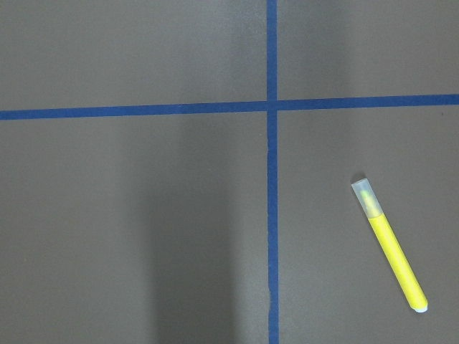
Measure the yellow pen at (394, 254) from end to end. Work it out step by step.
Real size ≈ 13.5 cm
Edges: (358, 180), (423, 312)
Apparent size = √((423 − 358)² + (312 − 180)²) = 147 px
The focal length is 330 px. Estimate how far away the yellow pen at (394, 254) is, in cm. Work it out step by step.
Depth = focal length × real size / apparent size = 330 × 13.5 / 147 = 30.3 cm
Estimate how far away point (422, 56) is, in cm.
31.5
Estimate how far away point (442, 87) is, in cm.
31.3
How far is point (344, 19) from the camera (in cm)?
32.1
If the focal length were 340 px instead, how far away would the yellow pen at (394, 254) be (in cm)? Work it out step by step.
Depth = focal length × real size / apparent size = 340 × 13.5 / 147 = 31.2 cm
